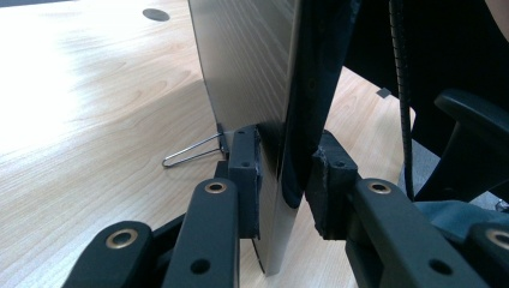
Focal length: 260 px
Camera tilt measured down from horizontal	44 deg
